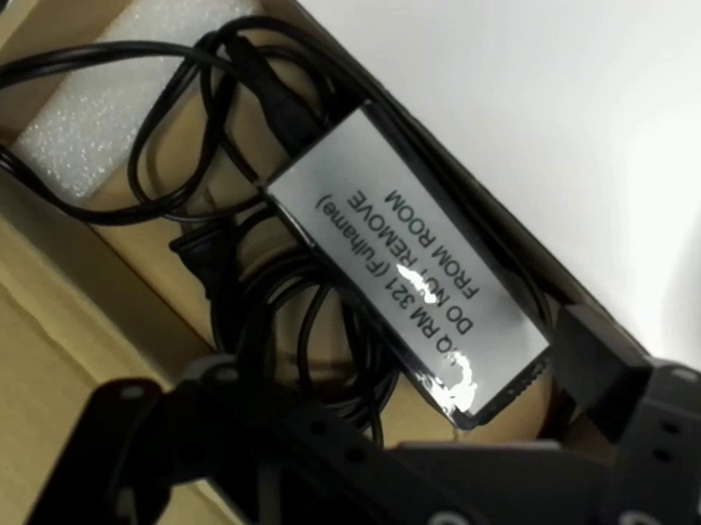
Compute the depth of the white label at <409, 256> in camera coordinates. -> Looks like 0.179 m.
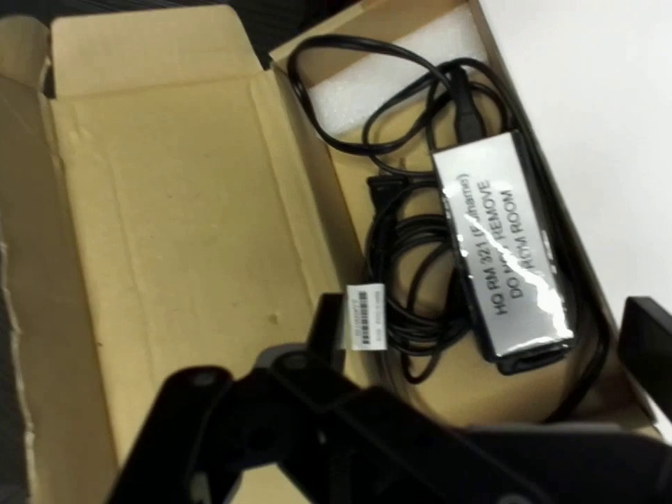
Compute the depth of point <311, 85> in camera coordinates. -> Looks like 0.343 m.
